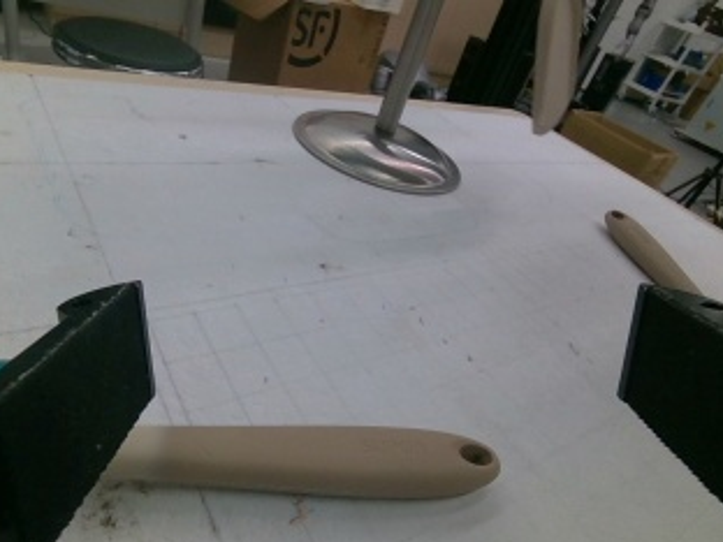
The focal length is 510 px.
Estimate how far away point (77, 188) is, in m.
0.266
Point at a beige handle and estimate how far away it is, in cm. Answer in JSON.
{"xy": [358, 462], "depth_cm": 16.5}
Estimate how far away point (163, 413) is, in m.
0.176
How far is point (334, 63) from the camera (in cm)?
184.3
